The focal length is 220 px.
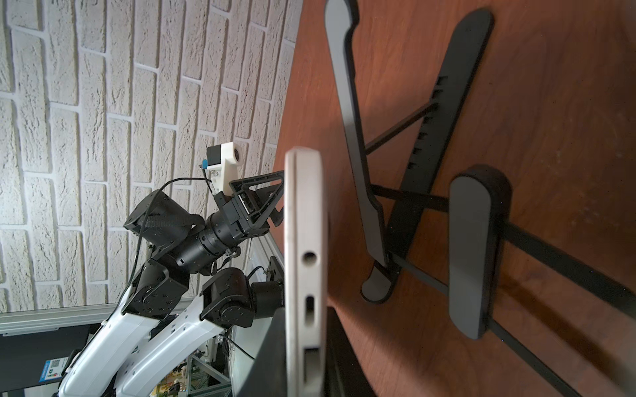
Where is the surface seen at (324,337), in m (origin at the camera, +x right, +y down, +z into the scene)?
(0.005, 0.038, 0.063)

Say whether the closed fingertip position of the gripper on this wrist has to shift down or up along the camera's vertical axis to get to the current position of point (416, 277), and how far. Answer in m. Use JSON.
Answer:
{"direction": "down", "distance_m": 0.022}

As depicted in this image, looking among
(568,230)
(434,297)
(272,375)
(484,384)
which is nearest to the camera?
(272,375)

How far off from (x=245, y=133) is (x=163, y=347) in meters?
0.491

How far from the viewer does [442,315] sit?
185 mm

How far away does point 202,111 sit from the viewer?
58.6 cm

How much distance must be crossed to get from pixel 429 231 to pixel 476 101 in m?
0.106

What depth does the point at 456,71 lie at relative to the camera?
18.7 cm

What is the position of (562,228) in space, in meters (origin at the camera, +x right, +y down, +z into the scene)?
(0.148, 0.018, 0.129)

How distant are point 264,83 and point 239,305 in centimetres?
53.0

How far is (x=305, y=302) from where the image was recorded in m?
0.060

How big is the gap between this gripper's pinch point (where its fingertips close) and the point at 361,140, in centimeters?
12.2

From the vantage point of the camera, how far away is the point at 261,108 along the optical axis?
0.643 meters

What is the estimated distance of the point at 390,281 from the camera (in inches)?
8.95

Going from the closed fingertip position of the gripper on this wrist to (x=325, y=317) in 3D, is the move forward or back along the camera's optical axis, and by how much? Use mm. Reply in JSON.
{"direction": "back", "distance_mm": 33}

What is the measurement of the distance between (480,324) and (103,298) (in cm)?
85.6

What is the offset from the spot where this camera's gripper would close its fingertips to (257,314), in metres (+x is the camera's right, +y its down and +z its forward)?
(-0.092, 0.153, 0.313)

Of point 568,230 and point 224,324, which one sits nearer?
point 568,230

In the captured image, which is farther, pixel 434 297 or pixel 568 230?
pixel 434 297

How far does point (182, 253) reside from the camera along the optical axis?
0.319 meters

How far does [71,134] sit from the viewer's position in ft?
1.622

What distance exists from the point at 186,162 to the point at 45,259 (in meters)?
0.394

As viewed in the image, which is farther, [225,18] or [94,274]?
[94,274]

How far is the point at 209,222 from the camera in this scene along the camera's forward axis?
1.047 feet

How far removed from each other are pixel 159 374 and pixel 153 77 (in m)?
0.572

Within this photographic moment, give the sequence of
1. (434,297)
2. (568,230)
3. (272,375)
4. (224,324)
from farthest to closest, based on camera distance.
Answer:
(224,324)
(434,297)
(568,230)
(272,375)

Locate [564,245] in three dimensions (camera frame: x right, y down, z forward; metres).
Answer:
(0.148, 0.027, 0.127)
